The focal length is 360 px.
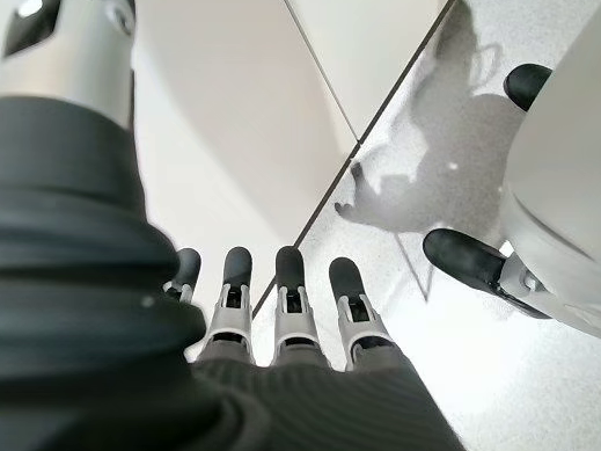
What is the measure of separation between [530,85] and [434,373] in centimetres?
47.6

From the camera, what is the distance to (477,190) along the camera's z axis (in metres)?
0.642

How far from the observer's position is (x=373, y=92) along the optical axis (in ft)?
1.823

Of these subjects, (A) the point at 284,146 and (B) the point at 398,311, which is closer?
(A) the point at 284,146

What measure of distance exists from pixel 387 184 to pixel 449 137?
129 mm

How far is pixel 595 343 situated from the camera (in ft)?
2.034

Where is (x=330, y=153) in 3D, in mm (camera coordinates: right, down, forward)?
(45, -109, 547)

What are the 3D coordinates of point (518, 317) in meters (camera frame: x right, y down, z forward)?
(0.328, 0.135, 0.637)

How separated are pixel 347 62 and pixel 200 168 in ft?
0.791

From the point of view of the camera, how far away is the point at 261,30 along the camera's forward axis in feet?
0.964

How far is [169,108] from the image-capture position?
0.258m

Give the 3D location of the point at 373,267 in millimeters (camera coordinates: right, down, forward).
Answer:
(122, 68, 660)

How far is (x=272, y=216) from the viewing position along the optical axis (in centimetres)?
50.1

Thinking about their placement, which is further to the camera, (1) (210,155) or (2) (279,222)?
(2) (279,222)

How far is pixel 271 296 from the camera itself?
0.684 m

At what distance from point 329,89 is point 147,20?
271mm

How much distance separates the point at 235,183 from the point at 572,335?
22.08 inches

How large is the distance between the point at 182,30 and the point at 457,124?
0.550 metres

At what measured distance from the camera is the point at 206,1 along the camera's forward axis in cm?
23.5

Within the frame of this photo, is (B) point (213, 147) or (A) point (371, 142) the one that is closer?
(B) point (213, 147)

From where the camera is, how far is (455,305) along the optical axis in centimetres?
64.4
